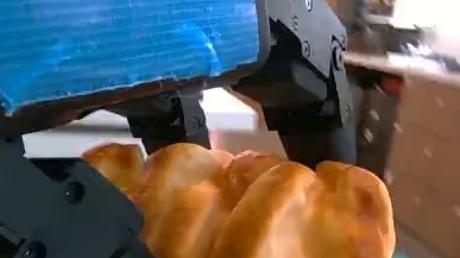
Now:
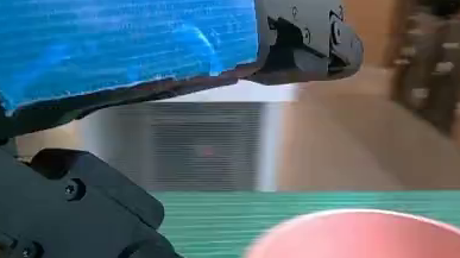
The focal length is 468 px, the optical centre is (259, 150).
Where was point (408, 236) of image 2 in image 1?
out of view
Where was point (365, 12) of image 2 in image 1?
hidden
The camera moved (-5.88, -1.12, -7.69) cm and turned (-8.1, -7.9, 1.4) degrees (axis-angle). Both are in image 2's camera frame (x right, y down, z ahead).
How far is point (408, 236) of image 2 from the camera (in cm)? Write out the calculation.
In image 1: out of view, so can't triangulate
Depth ~ 34.7 cm
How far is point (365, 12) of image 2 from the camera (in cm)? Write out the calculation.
In image 1: hidden, so can't triangulate
Depth ~ 335.8 cm
